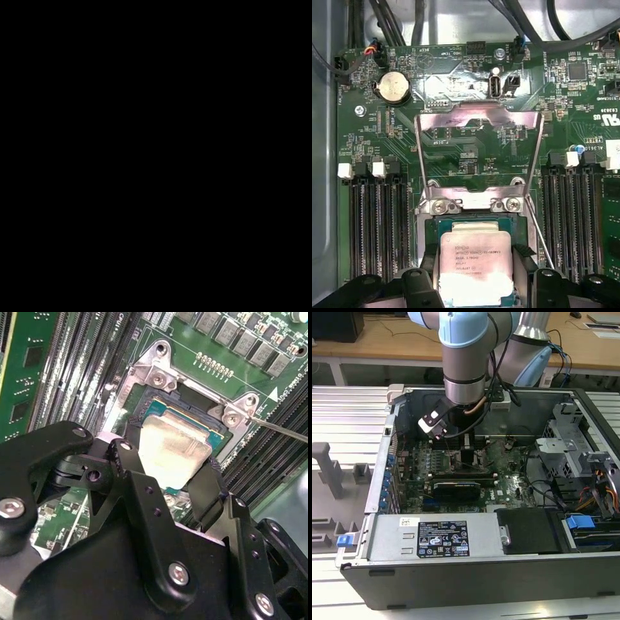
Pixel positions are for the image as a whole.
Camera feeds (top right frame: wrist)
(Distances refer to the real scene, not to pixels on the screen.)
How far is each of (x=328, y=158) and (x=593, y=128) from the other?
0.570ft

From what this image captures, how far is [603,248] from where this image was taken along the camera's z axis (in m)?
0.16

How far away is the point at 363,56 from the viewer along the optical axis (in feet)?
0.50

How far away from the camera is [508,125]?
0.555 ft

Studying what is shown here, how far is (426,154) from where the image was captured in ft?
0.55

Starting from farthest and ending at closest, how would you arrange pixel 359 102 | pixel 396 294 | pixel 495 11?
1. pixel 495 11
2. pixel 359 102
3. pixel 396 294

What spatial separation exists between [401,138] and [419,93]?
0.03 m

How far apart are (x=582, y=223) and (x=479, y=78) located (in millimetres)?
115

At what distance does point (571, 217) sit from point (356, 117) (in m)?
0.15

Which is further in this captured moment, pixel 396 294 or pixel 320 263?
pixel 320 263

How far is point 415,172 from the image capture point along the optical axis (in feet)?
0.54

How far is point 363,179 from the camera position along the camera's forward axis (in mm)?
157

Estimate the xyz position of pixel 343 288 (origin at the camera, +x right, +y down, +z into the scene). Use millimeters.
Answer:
(-48, 53, 98)

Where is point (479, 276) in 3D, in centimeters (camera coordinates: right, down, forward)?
(0.8, 7.3, 15.1)

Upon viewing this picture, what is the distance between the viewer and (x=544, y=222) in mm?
163

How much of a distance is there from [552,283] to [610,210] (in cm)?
7.3

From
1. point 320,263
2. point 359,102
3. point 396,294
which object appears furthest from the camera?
point 359,102

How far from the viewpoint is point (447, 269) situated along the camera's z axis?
15.1cm

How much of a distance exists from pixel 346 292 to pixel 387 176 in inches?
2.96

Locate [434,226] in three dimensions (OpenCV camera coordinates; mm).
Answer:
(-20, 46, 161)

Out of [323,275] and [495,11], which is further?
[495,11]

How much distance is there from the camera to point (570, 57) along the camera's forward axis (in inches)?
6.84
